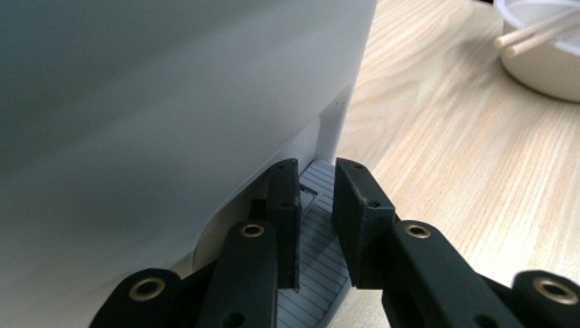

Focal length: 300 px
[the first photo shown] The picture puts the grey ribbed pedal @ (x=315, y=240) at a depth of 99 mm.
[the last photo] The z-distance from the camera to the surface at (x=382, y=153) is 176 mm.
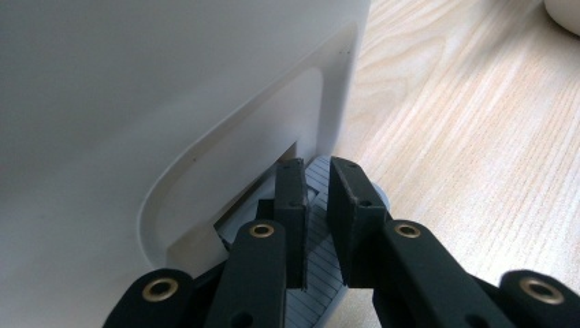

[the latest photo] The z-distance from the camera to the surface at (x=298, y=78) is 77 mm.
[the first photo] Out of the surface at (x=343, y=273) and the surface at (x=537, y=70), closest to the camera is the surface at (x=343, y=273).
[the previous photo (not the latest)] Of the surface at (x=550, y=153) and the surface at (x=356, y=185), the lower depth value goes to the surface at (x=356, y=185).
